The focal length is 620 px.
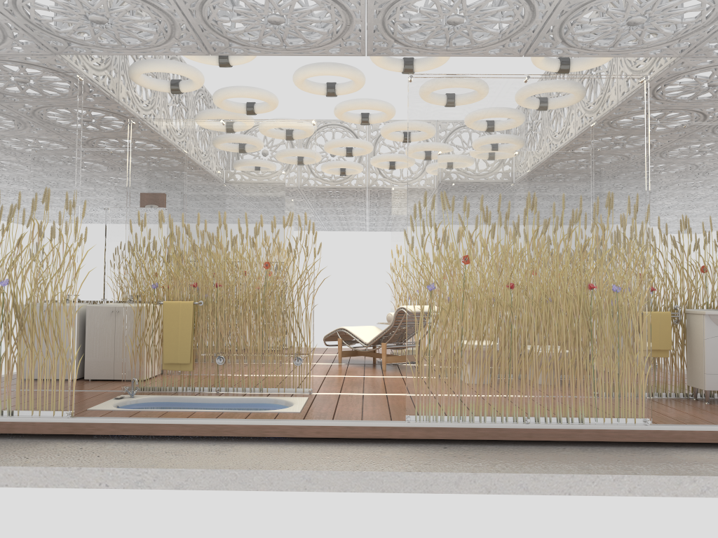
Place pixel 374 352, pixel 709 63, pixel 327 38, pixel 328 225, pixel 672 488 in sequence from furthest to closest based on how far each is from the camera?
1. pixel 328 225
2. pixel 374 352
3. pixel 709 63
4. pixel 327 38
5. pixel 672 488

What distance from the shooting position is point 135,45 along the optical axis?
4667 millimetres

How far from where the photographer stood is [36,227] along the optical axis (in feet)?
15.3

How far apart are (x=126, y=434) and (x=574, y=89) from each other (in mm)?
4222

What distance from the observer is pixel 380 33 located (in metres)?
4.40

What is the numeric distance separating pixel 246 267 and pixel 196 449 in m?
1.97

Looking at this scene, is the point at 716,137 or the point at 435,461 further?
the point at 716,137

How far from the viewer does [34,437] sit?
4.71m

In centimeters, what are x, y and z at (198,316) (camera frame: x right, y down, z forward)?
(-152, 45, 588)

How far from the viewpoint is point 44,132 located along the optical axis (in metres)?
4.70

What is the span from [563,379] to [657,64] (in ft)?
9.19

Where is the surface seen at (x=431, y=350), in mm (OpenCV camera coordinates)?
(536, 603, 4594)

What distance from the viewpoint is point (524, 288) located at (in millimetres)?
4604

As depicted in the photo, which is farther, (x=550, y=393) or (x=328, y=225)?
(x=328, y=225)

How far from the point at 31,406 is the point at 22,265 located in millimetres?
1052

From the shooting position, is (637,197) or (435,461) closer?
(435,461)

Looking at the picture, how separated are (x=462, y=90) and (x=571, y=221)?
4.18 ft

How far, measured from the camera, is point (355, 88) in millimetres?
6223

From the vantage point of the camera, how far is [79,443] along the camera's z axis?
14.9 ft

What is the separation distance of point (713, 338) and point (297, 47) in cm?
434

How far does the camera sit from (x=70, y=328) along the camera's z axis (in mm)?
4642

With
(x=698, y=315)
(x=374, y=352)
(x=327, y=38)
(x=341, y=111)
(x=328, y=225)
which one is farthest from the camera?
(x=328, y=225)

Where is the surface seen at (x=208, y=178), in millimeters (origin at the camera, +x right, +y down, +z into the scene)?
(-1436, -867, 5936)
